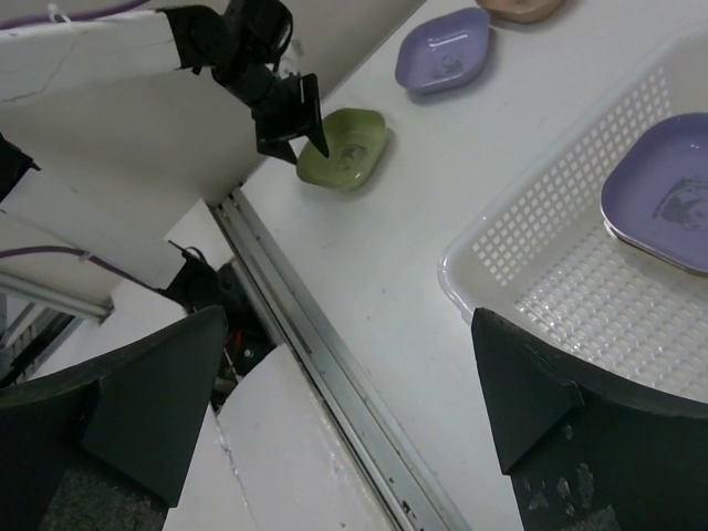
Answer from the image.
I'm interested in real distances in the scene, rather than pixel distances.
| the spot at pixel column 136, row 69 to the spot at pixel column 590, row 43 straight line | 55.2 cm |
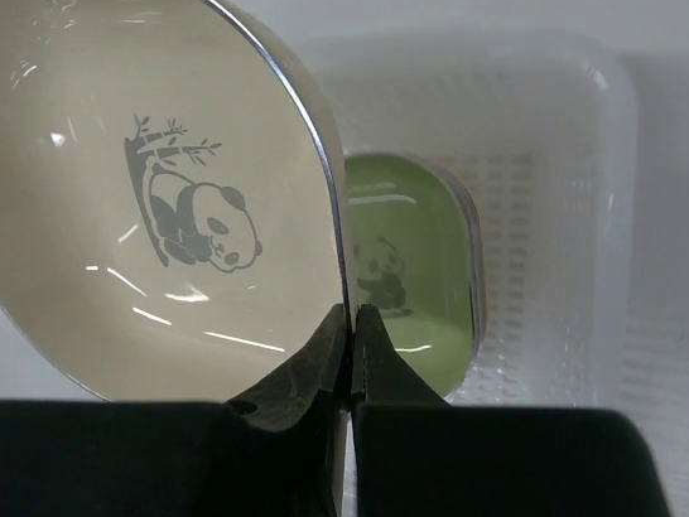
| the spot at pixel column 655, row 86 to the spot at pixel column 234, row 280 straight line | 24.6 cm |
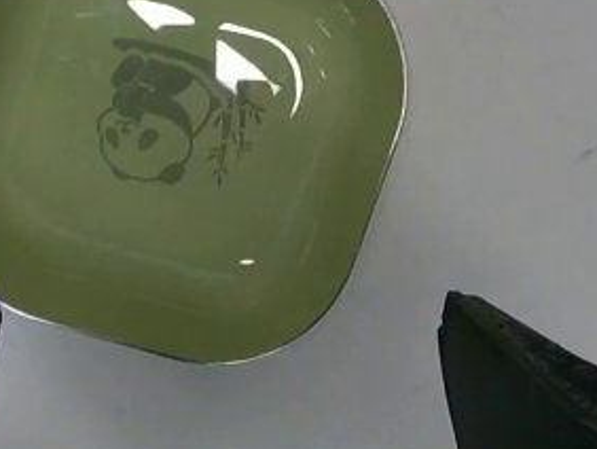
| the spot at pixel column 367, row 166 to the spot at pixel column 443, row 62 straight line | 5.2 cm |
